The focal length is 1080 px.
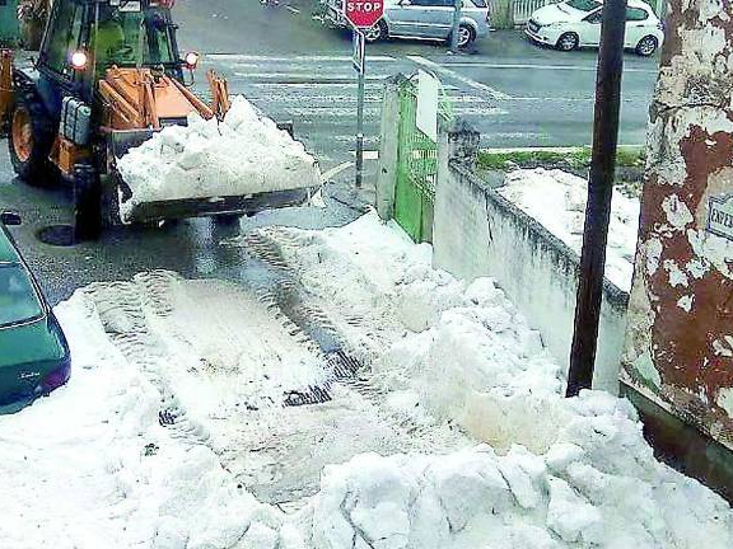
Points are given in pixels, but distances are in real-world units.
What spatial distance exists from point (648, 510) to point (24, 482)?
413cm

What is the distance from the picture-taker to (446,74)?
2462cm

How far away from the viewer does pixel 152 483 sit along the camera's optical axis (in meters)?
7.35

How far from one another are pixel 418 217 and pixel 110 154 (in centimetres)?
354

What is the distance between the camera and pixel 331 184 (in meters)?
15.3

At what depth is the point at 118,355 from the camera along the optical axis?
9.49m

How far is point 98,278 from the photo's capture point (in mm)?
11495

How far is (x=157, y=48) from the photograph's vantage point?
13624mm

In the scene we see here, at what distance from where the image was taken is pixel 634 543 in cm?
642

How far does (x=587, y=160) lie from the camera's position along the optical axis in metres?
13.7

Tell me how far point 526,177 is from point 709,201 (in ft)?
19.7

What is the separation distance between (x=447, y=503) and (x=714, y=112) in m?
2.83

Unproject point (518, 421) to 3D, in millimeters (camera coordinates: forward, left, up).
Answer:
(8127, -1133, -1097)

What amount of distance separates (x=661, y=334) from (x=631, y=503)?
3.90 feet

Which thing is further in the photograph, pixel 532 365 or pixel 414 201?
pixel 414 201

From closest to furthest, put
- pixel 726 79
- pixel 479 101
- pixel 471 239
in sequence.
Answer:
pixel 726 79 < pixel 471 239 < pixel 479 101

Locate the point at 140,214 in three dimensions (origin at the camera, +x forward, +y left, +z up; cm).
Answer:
(1110, 234, 63)

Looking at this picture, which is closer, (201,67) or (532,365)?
(532,365)

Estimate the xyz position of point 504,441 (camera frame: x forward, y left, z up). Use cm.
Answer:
(828, -105, -127)

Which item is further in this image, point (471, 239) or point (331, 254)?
point (331, 254)

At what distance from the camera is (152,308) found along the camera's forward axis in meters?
10.8

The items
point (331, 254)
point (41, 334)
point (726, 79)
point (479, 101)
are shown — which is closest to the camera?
point (726, 79)

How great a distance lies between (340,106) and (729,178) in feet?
47.6
